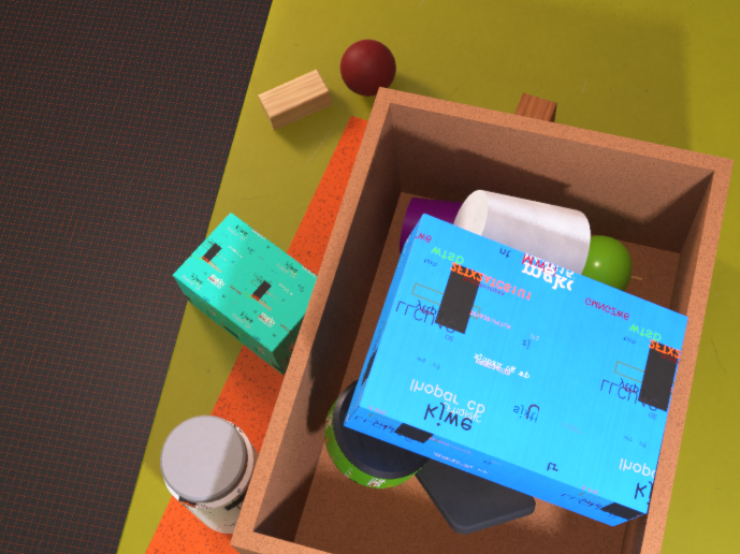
**Is the jar @ <208, 469> farther from the camera than the surface at <218, 93>, or is it the other way around?**
the surface at <218, 93>

**For this photo, is the box @ <520, 373> or the block @ <295, 100> closer to the camera?**
the box

**Compared with the surface at <111, 12>, is the surface at <532, 304> farther from the camera? Answer yes or no.**
no

